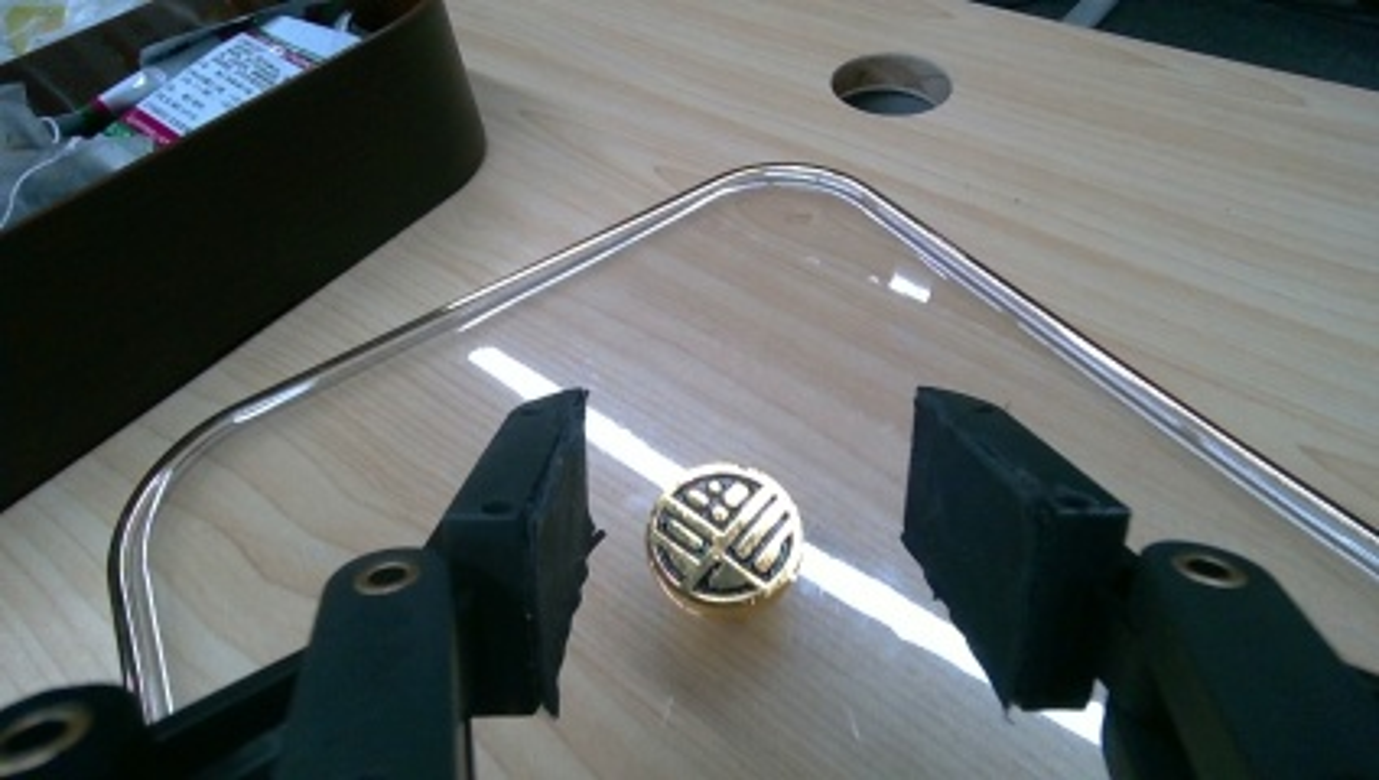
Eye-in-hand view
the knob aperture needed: 3.1 centimeters.
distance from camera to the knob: 14.6 centimeters.
